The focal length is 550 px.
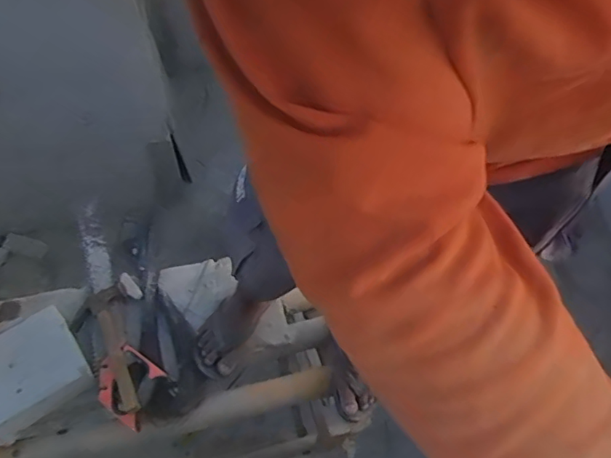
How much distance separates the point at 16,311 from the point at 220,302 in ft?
1.444

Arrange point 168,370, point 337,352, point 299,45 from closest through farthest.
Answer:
point 299,45 < point 168,370 < point 337,352

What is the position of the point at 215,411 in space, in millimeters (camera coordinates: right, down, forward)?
(-177, 360, 1067)

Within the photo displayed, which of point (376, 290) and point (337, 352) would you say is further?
point (337, 352)

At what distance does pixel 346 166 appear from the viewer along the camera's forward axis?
0.183m

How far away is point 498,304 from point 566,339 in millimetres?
33

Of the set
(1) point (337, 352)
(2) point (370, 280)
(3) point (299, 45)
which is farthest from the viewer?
(1) point (337, 352)

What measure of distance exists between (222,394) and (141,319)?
0.230 metres

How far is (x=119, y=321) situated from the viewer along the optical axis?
110.8 cm

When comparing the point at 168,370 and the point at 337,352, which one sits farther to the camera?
the point at 337,352

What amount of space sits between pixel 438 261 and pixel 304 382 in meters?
0.979

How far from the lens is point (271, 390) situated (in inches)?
43.89

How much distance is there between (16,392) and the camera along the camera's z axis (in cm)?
98.0

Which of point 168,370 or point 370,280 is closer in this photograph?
point 370,280

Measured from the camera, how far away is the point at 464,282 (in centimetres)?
20.3

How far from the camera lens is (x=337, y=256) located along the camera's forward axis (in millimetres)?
199

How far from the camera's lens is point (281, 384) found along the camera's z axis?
1.124m

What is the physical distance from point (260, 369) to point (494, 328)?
0.959 metres

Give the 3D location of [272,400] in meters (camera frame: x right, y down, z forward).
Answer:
(-0.068, 0.352, 1.115)

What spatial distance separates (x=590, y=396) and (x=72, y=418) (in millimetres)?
1067

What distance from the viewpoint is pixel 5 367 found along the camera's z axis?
1.010 m

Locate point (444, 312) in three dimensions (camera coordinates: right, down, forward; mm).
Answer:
(50, 30, 197)

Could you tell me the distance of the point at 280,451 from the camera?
187.8 centimetres
